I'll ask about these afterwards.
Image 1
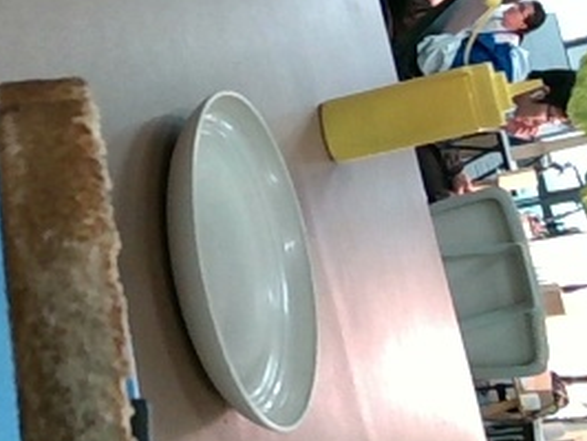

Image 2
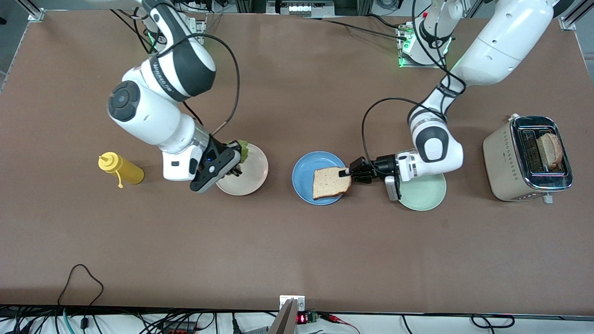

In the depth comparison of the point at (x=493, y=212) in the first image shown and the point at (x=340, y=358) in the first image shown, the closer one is the point at (x=340, y=358) in the first image shown.
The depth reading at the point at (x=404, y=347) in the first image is 106.5 centimetres.
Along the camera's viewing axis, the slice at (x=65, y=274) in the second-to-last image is 12.3 centimetres out.
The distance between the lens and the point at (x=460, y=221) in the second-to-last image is 216.2 centimetres.
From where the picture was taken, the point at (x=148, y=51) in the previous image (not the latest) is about 47.9 centimetres away.
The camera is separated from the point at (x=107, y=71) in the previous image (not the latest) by 42.1 centimetres.
